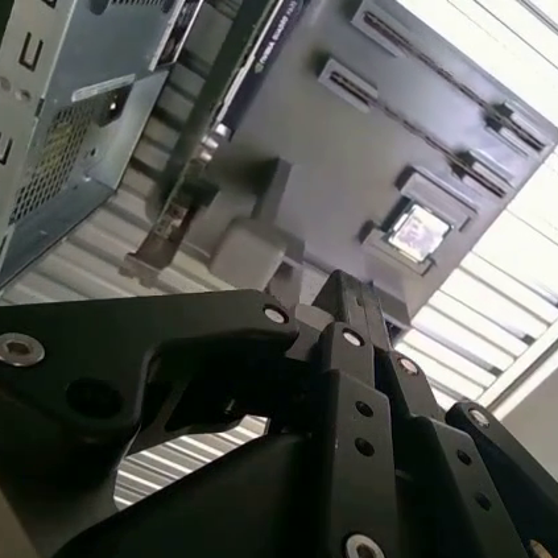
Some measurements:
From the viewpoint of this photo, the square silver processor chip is 36 centimetres away.
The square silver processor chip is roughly 4 centimetres across.
